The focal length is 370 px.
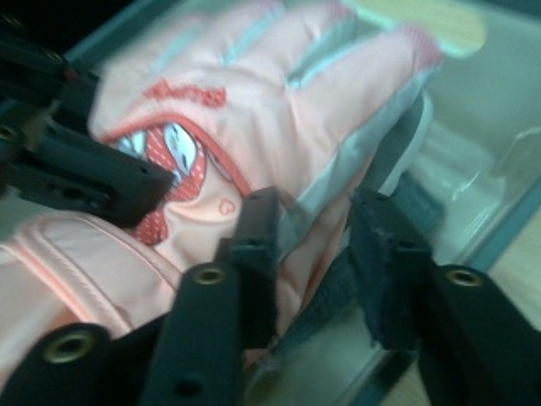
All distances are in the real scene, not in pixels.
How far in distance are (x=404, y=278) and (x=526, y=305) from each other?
0.132 metres

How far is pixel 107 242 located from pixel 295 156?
2.13 inches

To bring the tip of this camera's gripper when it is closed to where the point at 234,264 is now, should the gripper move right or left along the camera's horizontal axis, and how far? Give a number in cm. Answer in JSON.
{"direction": "left", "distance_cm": 1.8}

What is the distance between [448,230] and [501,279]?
0.032 meters

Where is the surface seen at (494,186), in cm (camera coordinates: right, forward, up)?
(11.6, 18.7, 0.8)

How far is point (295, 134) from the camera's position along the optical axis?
10.3cm

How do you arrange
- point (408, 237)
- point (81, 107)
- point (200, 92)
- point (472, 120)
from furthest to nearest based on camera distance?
point (472, 120) > point (81, 107) > point (200, 92) > point (408, 237)

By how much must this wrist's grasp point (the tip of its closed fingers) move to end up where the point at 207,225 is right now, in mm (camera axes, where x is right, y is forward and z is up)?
(-28, -14, 0)

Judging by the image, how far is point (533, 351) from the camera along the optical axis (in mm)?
50

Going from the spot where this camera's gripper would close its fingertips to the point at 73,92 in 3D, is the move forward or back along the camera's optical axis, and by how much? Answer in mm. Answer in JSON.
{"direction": "forward", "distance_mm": 28}

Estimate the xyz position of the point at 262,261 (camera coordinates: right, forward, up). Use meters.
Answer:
(-0.001, 0.073, -0.012)

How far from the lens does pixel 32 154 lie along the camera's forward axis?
0.088 meters

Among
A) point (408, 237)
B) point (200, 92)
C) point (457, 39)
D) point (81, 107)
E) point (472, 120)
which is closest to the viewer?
point (408, 237)

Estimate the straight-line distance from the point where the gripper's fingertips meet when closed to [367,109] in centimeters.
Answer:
4.0

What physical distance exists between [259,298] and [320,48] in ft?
0.316

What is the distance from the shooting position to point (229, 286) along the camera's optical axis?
0.066 metres

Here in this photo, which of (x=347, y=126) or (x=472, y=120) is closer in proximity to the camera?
(x=347, y=126)

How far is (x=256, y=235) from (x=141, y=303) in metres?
0.034

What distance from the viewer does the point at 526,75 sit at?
15.0 centimetres

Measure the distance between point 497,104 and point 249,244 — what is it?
158 millimetres

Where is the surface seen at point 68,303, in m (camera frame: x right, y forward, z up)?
(-0.047, 0.086, -0.023)

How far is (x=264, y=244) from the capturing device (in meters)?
0.073

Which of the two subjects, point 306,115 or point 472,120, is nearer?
point 306,115

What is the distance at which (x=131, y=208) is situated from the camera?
0.317 ft

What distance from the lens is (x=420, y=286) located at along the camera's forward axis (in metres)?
0.072

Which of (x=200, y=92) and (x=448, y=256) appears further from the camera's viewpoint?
(x=448, y=256)

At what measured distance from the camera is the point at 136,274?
0.091 m
